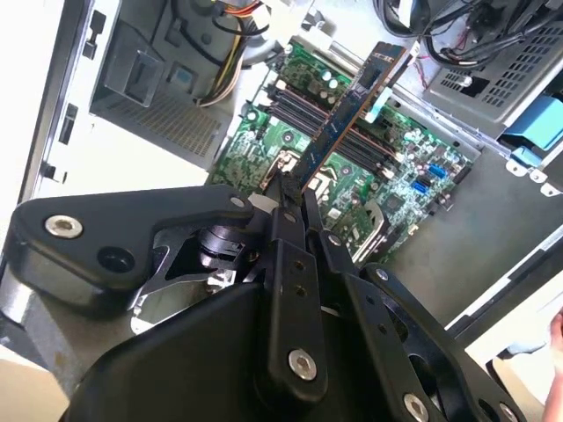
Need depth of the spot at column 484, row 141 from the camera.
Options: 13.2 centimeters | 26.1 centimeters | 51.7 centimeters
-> 26.1 centimeters
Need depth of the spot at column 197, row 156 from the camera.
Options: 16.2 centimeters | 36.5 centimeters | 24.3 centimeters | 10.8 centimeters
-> 24.3 centimeters
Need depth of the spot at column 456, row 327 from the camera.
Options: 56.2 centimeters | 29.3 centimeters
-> 29.3 centimeters
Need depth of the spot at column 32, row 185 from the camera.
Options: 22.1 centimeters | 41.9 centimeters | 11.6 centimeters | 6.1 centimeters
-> 22.1 centimeters
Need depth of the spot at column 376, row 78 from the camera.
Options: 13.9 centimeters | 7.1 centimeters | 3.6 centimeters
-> 13.9 centimeters
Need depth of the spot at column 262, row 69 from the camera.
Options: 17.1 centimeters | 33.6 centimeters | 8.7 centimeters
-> 33.6 centimeters
